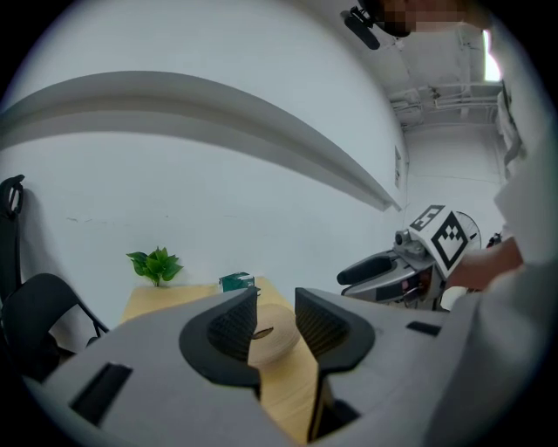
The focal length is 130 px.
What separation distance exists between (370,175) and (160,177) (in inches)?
51.48

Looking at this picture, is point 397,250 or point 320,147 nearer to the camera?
point 397,250

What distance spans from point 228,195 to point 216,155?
0.173m

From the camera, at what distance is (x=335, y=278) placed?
3.691 ft

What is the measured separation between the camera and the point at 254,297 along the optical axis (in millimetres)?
99

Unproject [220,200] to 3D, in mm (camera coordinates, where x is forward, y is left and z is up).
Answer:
(519, 245, 97)

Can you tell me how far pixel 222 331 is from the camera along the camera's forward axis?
0.063m

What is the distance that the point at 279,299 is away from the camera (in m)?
0.521

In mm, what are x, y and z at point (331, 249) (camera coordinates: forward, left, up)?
(1001, -424, -206)

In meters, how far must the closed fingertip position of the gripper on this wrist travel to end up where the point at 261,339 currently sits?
0.280

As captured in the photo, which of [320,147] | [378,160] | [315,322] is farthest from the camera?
[378,160]

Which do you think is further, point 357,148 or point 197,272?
point 357,148

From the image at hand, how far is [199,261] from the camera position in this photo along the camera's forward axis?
50.3 cm

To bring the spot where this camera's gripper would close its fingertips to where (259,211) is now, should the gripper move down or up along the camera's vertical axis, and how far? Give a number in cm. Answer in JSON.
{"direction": "up", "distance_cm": 11.0}

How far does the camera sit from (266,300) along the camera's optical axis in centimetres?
50.3

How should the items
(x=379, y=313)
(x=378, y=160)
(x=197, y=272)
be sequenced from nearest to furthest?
(x=379, y=313) < (x=197, y=272) < (x=378, y=160)

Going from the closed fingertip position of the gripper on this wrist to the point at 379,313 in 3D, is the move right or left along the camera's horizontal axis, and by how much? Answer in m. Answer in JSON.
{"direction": "right", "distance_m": 0.045}

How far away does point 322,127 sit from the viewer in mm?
542

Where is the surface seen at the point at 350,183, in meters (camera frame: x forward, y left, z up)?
(1.031, -0.624, 0.345)

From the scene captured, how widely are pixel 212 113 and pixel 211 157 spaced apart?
20.1cm

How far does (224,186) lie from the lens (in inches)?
20.41

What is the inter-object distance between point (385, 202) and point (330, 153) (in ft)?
5.170

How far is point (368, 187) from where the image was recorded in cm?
122.5

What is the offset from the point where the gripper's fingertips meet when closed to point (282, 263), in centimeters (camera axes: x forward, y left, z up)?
(63.5, -1.1, -17.7)

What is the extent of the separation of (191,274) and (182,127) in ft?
1.999

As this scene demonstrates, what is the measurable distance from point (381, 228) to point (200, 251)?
2.220 metres

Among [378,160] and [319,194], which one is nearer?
[319,194]
